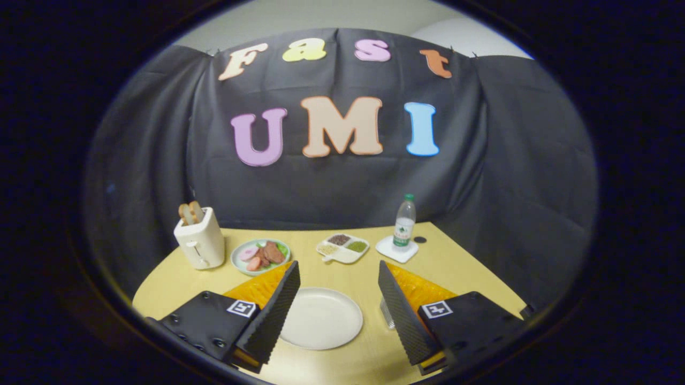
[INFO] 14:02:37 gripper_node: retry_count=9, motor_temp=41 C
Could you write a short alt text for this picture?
A two-jawed gripper reaches over a table set with food, a toaster and a bottle in front of a dark curtain with colourful letters.
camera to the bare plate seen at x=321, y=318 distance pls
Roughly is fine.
0.30 m
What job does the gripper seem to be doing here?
Preparing or serving breakfast
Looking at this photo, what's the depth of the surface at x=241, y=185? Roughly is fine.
0.78 m
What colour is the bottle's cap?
Green
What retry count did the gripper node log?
The gripper node logged a retry count of 9.
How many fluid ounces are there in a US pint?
16 fluid ounces
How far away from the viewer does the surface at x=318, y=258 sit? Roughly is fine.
0.55 m
